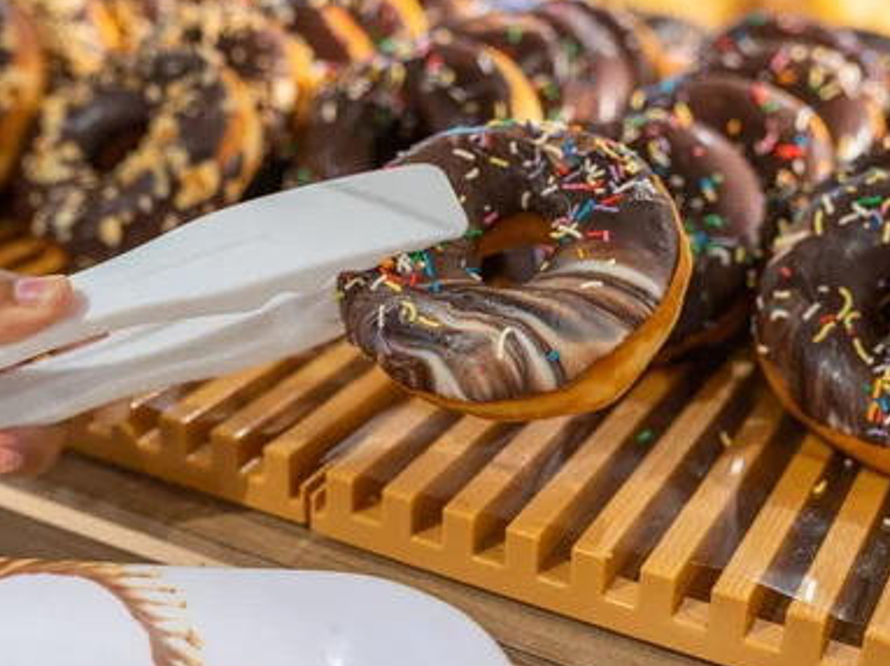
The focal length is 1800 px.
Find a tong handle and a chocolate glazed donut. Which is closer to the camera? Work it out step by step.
Tong handle: at (206, 273), depth ≈ 41.5 cm
Chocolate glazed donut: at (548, 310), depth ≈ 46.8 cm
Comparison: 41.5 < 46.8
Closer to the camera: tong handle
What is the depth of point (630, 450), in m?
0.525
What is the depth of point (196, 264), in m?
0.417
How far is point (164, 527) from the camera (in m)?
0.511
